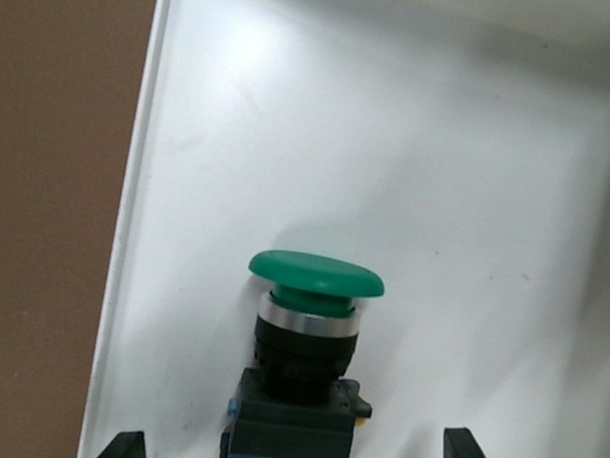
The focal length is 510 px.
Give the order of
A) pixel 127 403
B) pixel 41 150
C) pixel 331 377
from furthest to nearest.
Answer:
pixel 41 150 > pixel 127 403 > pixel 331 377

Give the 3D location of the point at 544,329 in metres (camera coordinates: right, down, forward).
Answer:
(0.086, 0.036, 0.176)

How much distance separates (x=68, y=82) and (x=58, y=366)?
0.13 metres

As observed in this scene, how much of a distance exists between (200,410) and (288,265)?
6.4 centimetres

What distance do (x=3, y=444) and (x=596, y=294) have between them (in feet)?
0.88

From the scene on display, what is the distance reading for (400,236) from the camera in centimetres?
16.9

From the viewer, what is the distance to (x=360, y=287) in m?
0.14

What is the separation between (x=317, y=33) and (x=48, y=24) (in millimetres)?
141

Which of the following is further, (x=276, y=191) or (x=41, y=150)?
(x=41, y=150)

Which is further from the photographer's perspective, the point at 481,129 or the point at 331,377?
the point at 481,129

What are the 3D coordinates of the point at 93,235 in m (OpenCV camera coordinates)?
(-0.099, 0.003, 0.240)

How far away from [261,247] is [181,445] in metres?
0.07

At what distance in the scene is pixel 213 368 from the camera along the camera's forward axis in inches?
6.45

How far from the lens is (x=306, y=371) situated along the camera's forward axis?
0.14 metres

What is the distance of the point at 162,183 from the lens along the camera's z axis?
159mm

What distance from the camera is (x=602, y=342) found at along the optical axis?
0.582 ft

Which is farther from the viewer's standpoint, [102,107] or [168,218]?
[102,107]

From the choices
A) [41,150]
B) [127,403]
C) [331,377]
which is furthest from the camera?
[41,150]

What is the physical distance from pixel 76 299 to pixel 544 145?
0.696 feet

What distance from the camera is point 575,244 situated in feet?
0.57

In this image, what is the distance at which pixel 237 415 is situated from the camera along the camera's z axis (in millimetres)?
136

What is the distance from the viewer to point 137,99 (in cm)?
23.9

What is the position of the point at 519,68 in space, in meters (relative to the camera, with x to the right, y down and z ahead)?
(0.073, -0.055, 0.171)
